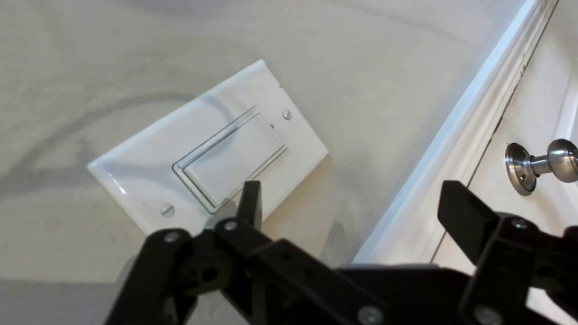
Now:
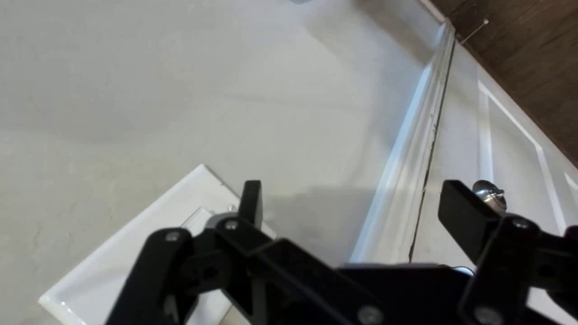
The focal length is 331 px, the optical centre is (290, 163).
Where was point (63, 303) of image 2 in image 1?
[110, 174]
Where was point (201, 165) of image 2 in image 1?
[261, 60]
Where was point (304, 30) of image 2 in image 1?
out of view
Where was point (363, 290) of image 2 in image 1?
on the gripper
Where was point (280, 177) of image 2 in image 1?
[342, 90]
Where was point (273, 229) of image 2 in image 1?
[326, 146]
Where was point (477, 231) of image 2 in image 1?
on the gripper
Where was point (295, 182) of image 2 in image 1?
[356, 100]
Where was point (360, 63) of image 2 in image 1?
out of view
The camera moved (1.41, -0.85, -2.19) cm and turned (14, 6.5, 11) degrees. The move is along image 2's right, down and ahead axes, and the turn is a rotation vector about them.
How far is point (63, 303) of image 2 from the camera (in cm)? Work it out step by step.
In image 1: (110, 174)
Lens distortion: small
Without the rotation = (110, 174) rotated by (-14, -6.5, -11) degrees = (61, 304)
Disparity in x = 61 − 63 = -2 px, too small to triangulate
Depth by eye ≈ 15.9 cm
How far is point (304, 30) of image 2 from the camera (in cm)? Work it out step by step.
In image 1: out of view, so can't triangulate
Depth by eye ≈ 48.0 cm
